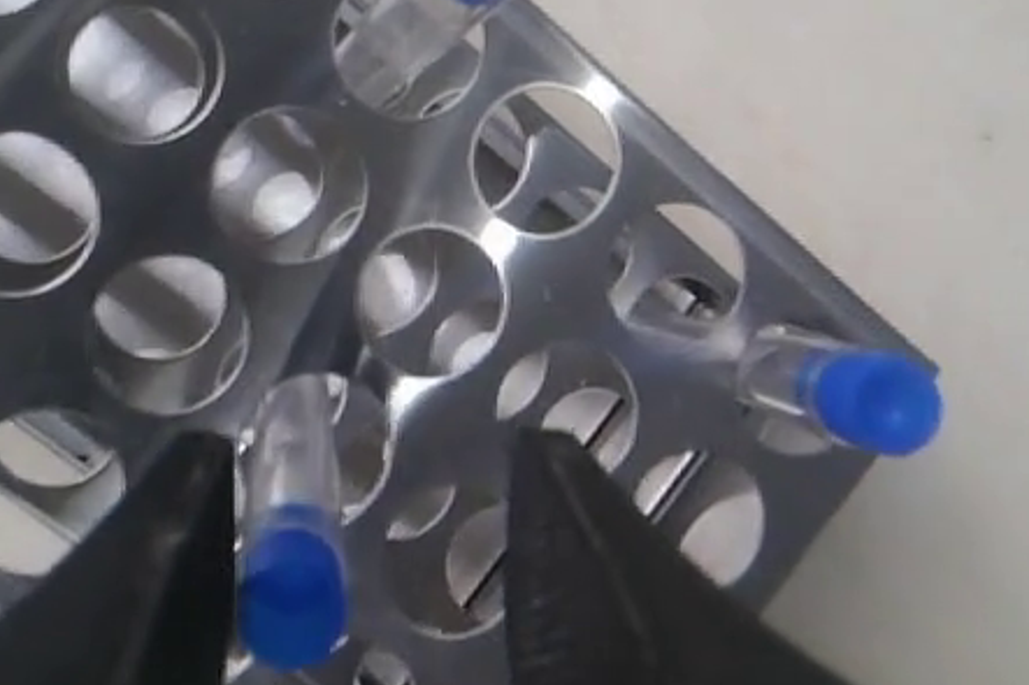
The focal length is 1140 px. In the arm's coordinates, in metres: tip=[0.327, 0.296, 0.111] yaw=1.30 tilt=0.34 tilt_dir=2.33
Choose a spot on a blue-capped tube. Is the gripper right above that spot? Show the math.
Blue-capped tube: pixel (874, 400)
Going straight down, the gripper lands at: (327, 423)
Offset right in the image ≈ 0.065 m
Offset up in the image ≈ 0.007 m
Image right, in the arm's axes = (cos(yaw), sin(yaw)) = (cos(1.30), sin(1.30)) = (0.267, 0.964)
Image up, in the arm's axes = (-sin(yaw), cos(yaw)) = (-0.964, 0.267)
Move = offset right * image right + offset up * image up = 0.065 * (0.267, 0.964) + 0.007 * (-0.964, 0.267) = (0.011, 0.065) m
Target = tip + move = (0.327, 0.296) + (0.011, 0.065) = (0.338, 0.361) m
Distance to move = sqrt(0.011^2 + 0.065^2) = 0.066 m
Lined up (within 0.02 m)? 0.066 >= 0.02, so no
